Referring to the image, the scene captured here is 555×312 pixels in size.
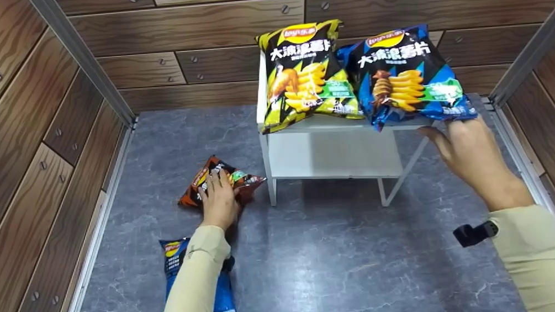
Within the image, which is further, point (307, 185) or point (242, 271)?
point (307, 185)

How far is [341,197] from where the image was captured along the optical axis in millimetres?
798

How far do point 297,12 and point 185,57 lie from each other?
32.9 cm

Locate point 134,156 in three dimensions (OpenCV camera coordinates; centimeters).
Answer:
(-44.0, 0.2, 90.2)

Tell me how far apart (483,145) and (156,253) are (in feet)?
2.356

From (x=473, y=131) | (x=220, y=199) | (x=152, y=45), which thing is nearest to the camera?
(x=473, y=131)

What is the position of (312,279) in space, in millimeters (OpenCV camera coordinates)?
(79, 283, 696)

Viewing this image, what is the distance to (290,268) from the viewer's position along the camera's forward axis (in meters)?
0.712

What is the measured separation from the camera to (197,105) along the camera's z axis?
39.43 inches

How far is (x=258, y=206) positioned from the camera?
79.1cm

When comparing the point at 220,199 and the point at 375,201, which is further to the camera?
the point at 375,201

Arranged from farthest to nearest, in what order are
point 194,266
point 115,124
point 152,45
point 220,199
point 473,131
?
point 115,124, point 152,45, point 220,199, point 194,266, point 473,131

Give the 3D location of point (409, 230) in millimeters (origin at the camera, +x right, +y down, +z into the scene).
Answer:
(315, 180, 746)

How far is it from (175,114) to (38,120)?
397 millimetres

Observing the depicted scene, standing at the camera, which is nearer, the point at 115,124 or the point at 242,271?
the point at 242,271

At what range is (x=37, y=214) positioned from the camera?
2.100 ft

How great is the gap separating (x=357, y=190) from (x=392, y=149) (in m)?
0.169

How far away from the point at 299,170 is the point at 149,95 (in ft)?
1.949

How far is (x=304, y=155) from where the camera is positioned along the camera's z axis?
0.683 m

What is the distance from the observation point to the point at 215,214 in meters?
0.626

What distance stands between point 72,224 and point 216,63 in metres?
0.575

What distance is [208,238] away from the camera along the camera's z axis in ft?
1.814

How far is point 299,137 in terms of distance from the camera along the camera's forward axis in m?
0.712
